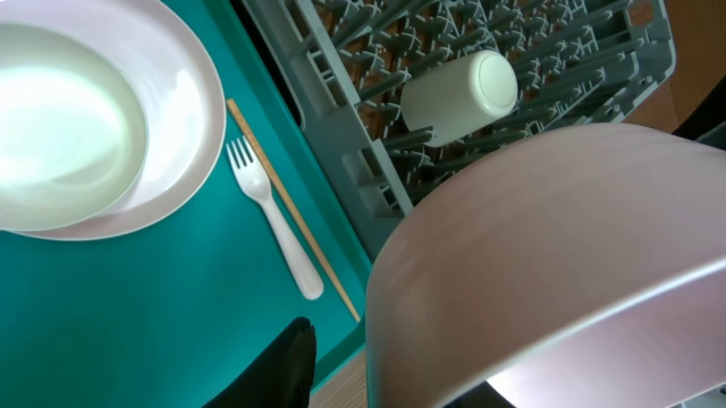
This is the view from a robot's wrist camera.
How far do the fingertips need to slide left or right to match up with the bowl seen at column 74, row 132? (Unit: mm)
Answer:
left by 204
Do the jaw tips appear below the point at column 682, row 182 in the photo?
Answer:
yes
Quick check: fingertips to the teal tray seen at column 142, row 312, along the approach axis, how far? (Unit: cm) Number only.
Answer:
14.6
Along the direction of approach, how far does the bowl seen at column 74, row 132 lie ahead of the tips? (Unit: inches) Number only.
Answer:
7.2
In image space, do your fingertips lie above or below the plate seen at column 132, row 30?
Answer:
below
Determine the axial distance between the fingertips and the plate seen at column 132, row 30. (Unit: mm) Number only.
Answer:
231
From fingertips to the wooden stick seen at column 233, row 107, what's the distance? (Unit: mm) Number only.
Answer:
266
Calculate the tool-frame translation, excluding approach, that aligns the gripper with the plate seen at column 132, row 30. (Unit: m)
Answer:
left by 0.173 and up by 0.069
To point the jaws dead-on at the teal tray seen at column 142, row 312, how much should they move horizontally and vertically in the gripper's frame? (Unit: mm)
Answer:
left by 170 and down by 127
